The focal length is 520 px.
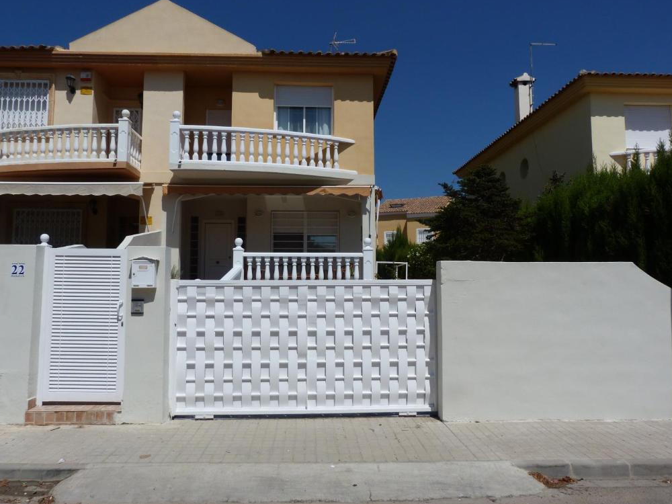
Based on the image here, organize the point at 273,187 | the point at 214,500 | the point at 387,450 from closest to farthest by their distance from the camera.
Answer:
the point at 214,500 → the point at 387,450 → the point at 273,187

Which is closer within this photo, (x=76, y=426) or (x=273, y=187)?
(x=76, y=426)

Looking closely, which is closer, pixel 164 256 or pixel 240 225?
pixel 164 256

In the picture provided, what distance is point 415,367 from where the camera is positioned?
7481mm

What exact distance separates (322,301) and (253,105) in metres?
8.78

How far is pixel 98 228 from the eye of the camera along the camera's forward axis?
51.1ft

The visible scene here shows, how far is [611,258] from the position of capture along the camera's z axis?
979 cm

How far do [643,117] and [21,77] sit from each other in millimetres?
18119

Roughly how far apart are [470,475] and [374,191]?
990cm

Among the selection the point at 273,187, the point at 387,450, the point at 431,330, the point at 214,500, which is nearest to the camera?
the point at 214,500

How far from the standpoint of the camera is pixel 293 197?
1477cm

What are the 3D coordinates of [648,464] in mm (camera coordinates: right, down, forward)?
(3414, 2314, 5718)

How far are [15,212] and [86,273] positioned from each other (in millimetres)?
10389

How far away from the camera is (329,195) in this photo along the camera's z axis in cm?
1392

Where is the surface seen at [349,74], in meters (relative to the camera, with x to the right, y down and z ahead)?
(0.37, -4.97, 14.62)

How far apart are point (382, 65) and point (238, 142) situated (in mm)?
4532

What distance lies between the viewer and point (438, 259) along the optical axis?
14688 millimetres

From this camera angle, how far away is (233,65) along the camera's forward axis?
1426 cm

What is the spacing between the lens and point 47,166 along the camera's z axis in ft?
44.1

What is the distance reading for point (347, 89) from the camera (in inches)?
577

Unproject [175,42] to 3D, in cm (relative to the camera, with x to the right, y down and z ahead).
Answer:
(-452, -590, 1466)

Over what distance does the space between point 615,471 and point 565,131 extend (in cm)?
1383
